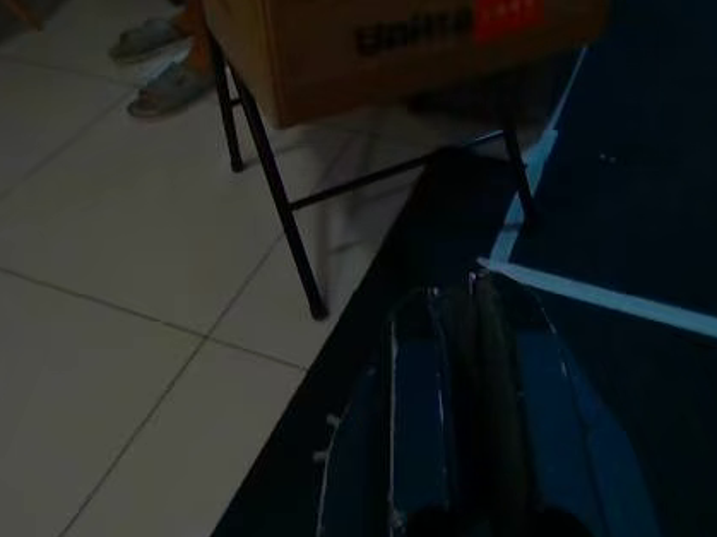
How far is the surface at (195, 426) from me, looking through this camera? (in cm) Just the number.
98
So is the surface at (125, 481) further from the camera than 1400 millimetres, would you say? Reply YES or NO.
NO
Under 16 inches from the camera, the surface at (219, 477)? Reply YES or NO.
NO
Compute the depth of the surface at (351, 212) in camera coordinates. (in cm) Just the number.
123
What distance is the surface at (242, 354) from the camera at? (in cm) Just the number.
105
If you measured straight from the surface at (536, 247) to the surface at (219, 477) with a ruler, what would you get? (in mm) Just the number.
591
